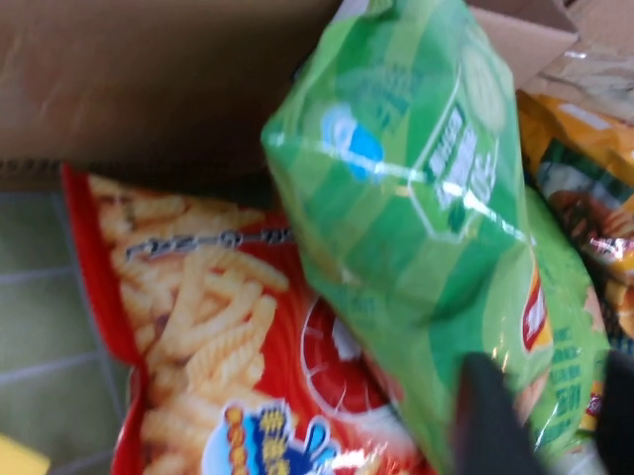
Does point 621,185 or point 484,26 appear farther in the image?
point 621,185

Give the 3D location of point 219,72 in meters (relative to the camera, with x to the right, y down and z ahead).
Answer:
(-0.036, -0.067, 0.231)

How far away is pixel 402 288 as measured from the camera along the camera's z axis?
19.2 cm

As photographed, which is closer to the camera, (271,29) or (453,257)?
(453,257)

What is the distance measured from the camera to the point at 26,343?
9.91 inches

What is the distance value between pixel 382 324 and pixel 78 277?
0.490ft

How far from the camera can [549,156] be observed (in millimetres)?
398

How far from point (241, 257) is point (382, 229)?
88mm

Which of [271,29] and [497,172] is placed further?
[271,29]

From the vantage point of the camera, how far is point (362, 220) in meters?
0.162

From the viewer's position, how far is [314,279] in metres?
0.212

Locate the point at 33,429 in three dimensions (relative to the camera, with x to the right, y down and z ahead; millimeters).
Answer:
(-111, 73, 238)

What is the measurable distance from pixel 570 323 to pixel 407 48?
0.819 ft

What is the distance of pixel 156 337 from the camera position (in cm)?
21.9

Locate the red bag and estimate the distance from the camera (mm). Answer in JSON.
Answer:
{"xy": [227, 327], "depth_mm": 225}

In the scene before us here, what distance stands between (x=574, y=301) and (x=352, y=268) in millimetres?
240

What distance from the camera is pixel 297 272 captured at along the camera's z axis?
0.813ft

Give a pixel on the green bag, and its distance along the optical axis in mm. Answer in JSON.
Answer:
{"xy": [416, 197], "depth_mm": 161}

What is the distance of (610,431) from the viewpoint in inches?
4.32
